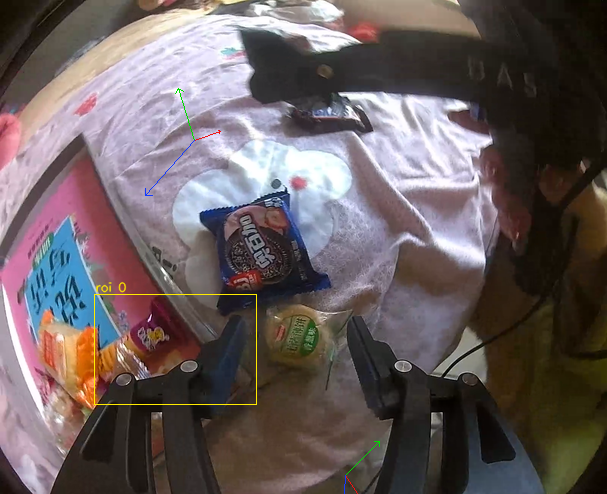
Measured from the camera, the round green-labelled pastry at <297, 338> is 0.12 meters away.
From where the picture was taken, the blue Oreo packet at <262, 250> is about 0.14 meters away.
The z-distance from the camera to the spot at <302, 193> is 0.17 meters.
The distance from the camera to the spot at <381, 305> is 0.15 meters.
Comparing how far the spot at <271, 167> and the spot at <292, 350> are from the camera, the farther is the spot at <271, 167>.
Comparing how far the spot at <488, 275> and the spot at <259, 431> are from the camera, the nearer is the spot at <259, 431>.
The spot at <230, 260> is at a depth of 0.13 meters.
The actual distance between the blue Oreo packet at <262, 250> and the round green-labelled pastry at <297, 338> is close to 0.05 meters.
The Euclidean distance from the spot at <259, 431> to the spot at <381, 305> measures 0.12 meters.
